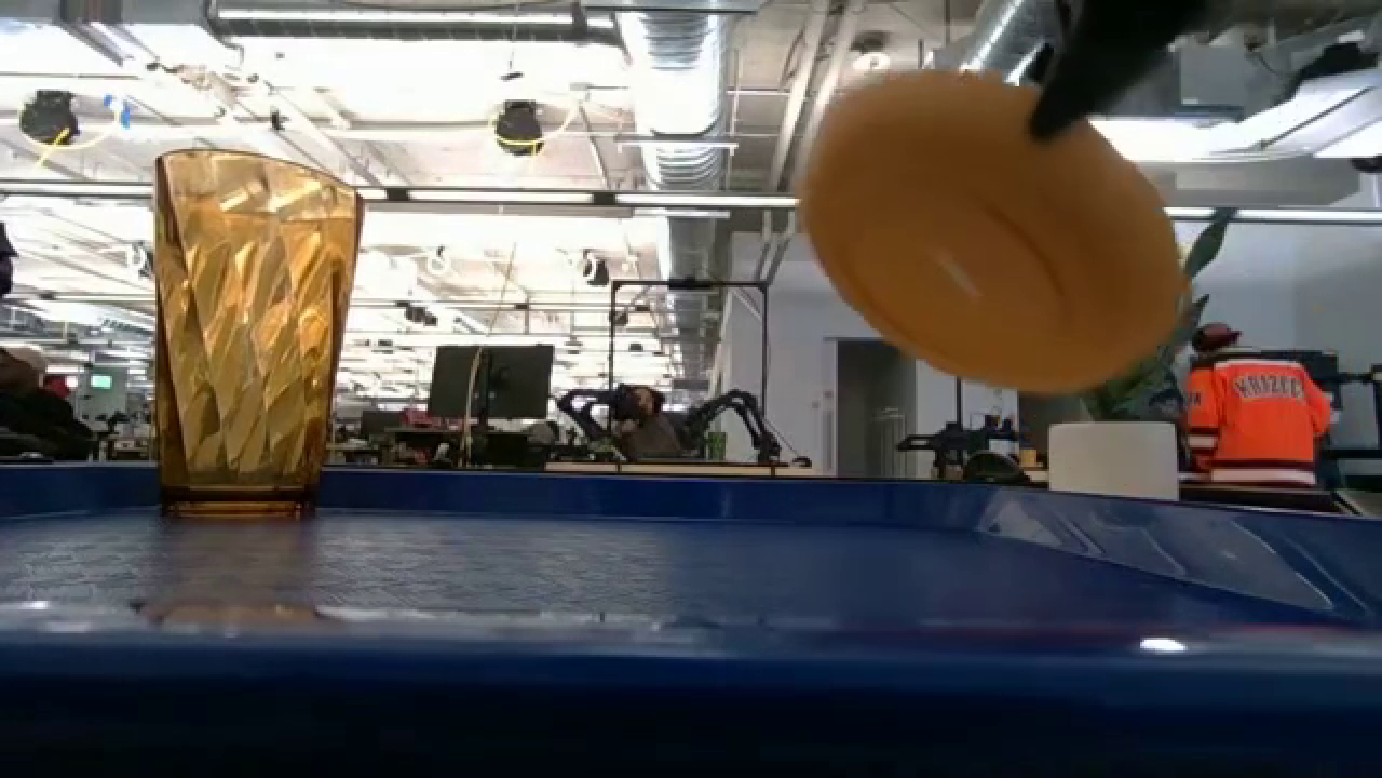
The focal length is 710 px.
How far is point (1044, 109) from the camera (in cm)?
32.1
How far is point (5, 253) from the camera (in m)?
0.41
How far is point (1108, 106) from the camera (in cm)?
39.9
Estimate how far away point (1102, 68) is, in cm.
31.2
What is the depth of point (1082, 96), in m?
0.32
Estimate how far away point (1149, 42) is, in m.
0.30
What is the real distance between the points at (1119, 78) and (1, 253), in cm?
59.6
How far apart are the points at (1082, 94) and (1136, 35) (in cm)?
3.0
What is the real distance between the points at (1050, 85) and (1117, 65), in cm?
2.7
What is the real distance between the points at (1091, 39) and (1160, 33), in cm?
2.6
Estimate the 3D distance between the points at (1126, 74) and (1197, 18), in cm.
3.1
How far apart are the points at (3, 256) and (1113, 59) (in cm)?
59.3
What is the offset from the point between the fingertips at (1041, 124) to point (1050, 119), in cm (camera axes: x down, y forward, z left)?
0.0, -0.5, -0.2
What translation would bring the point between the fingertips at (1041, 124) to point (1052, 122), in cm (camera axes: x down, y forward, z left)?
0.1, -0.5, -0.2
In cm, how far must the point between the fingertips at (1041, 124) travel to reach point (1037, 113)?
0.6
